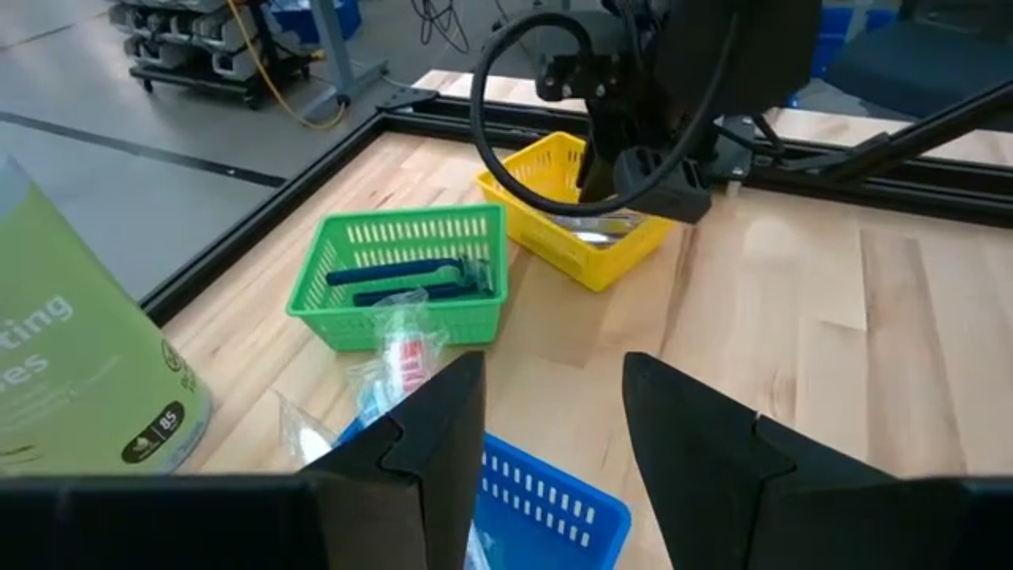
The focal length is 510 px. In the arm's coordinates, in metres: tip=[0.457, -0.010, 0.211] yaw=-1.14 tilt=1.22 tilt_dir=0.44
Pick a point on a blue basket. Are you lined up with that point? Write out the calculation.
Blue basket: at (545, 507)
Going straight down, the gripper lands: below the picture
Offset right in the picture ≈ 0.003 m
Offset up in the picture ≈ 0.064 m
Picture right, in the arm's axes = (cos(yaw), sin(yaw)) = (cos(-1.14), sin(-1.14)) = (0.418, -0.909)
Picture up, in the arm's axes = (-sin(yaw), cos(yaw)) = (0.909, 0.418)
Move = offset right * picture right + offset up * picture up = 0.003 * (0.418, -0.909) + 0.064 * (0.909, 0.418) = (0.059, 0.024) m
Goal = tip + move = (0.457, -0.010) + (0.059, 0.024) = (0.516, 0.014) m
Distance to move = sqrt(0.059^2 + 0.024^2) = 0.064 m
Lined up (within 0.02 m)? 0.064 >= 0.02, so no
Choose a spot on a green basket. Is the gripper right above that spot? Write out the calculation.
Green basket: at (342, 252)
Going straight down, the gripper lands: below the picture
Offset right in the picture ≈ -0.157 m
Offset up in the picture ≈ 0.278 m
Picture right, in the arm's axes = (cos(yaw), sin(yaw)) = (cos(-1.14), sin(-1.14)) = (0.418, -0.909)
Picture up, in the arm's axes = (-sin(yaw), cos(yaw)) = (0.909, 0.418)
Move = offset right * picture right + offset up * picture up = -0.157 * (0.418, -0.909) + 0.278 * (0.909, 0.418) = (0.187, 0.259) m
Goal = tip + move = (0.457, -0.010) + (0.187, 0.259) = (0.644, 0.249) m
Distance to move = sqrt(0.187^2 + 0.259^2) = 0.319 m
Lined up (within 0.02 m)? 0.319 >= 0.02, so no
